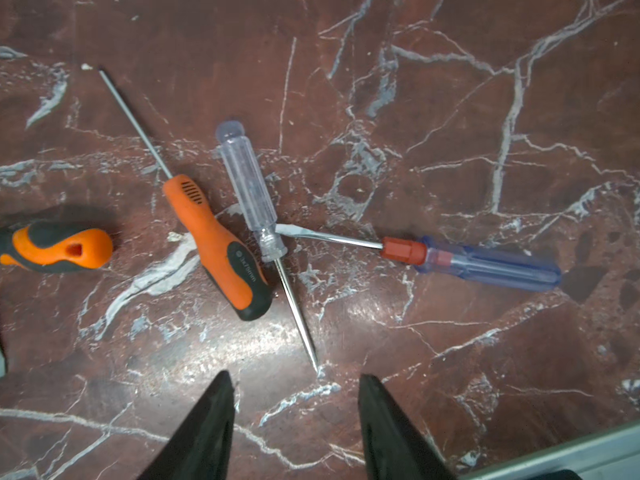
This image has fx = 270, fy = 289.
Which is nearer to us in this shot, the spot at pixel (389, 381) or the spot at pixel (17, 245)? Use a full sentence.

Of the spot at pixel (389, 381) and the spot at pixel (17, 245), nearest the camera position is the spot at pixel (17, 245).

How far from the camera would you say the spot at pixel (256, 436) is (mm)? Use a full sentence.

Seen from the camera, the spot at pixel (256, 436) lies at a depth of 173mm.

Range to the spot at pixel (27, 407) (mm)? Use a full sentence.

In this image, the depth of the spot at pixel (27, 407) is roughly 154mm.

Find the distance between the spot at pixel (16, 102) and the camera. Use mm. Use a full sentence.

In camera coordinates, the spot at pixel (16, 102) has a depth of 136mm.

How much distance separates the camera from the spot at pixel (379, 396) (mm)? Use a full sentence.

Measured from the camera, the spot at pixel (379, 396) is 82mm away.

Estimate the camera's range to the spot at pixel (560, 117). Use mm. Use a full sentence.

The spot at pixel (560, 117) has a depth from the camera of 175mm.

